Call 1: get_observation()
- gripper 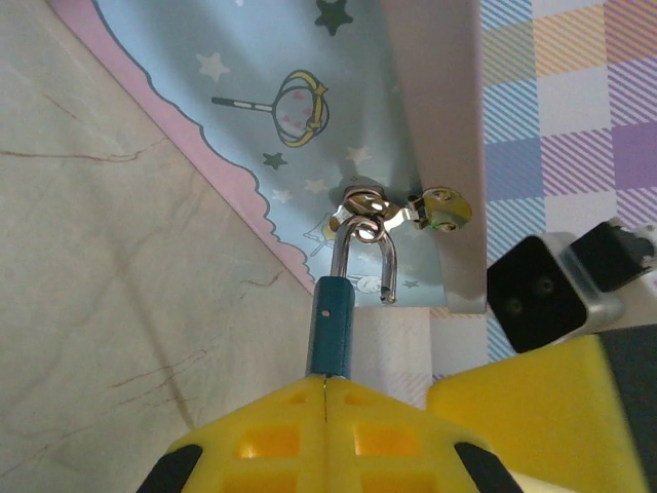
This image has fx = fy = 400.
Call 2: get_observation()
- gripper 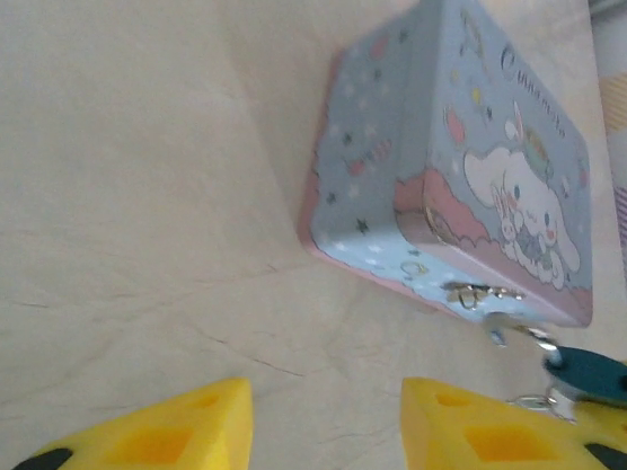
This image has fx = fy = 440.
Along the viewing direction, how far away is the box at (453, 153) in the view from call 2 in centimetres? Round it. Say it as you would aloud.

Eighteen centimetres.

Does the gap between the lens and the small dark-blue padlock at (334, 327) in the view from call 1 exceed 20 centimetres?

No.

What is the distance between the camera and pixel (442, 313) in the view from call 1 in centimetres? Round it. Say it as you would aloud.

Sixty-three centimetres.

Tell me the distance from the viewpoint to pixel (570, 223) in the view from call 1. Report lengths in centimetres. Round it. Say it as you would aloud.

Fifty-seven centimetres.

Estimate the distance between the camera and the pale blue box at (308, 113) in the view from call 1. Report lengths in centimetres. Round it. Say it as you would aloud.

Nine centimetres.

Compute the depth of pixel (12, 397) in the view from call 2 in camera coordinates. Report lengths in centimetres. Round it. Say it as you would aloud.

Thirteen centimetres.

